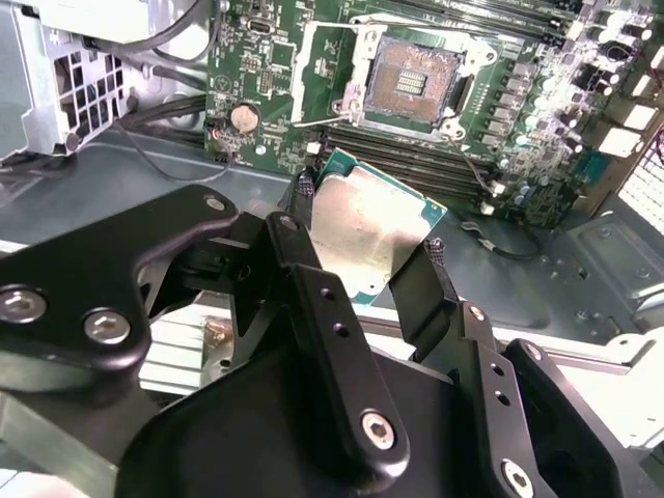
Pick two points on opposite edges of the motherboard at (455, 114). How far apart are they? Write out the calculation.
Real size ≈ 31.1 cm
Opposite edges: (206, 114), (655, 114)
Size in the image = 655 − 206 = 449 px
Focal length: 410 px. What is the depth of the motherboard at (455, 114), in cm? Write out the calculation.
Depth = focal length × real size ÷ size in the image = 410 × 31.1 ÷ 449 = 28.4 cm
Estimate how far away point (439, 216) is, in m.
0.151
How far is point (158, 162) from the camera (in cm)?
31.0
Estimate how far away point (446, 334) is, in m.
0.119
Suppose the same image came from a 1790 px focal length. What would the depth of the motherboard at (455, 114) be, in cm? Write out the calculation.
Depth = focal length × real size ÷ size in the image = 1790 × 31.1 ÷ 449 = 124.0 cm
